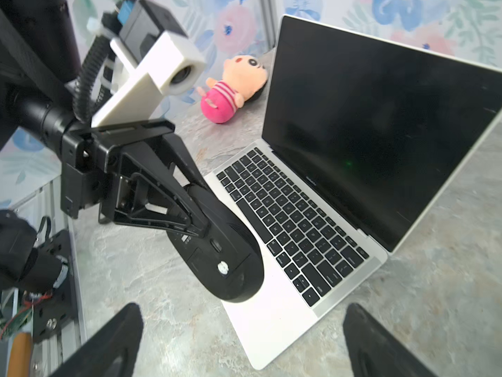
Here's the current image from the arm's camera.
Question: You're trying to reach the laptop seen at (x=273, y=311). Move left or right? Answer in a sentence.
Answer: Aligning the TCP with the laptop seen at (x=273, y=311) requires a shift to the right.

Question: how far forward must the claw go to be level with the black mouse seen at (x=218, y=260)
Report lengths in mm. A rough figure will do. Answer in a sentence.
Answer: The black mouse seen at (x=218, y=260) lies ahead of the gripper tips, along the gripper axis, by 72 millimetres.

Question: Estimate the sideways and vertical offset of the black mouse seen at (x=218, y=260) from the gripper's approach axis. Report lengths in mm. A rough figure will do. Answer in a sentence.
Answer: To line the gripper up with the black mouse seen at (x=218, y=260) in its own frame, it should move 22 millimetres left and 40 millimetres down.

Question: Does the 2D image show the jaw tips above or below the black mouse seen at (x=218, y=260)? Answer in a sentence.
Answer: In the 2D image, the jaw tips are below the black mouse seen at (x=218, y=260).

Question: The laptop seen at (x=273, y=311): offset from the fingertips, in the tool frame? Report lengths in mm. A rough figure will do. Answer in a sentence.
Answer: In the end effector's own frame, reaching the laptop seen at (x=273, y=311) takes a move of 35 millimetres right, 190 millimetres down and 143 millimetres forward.

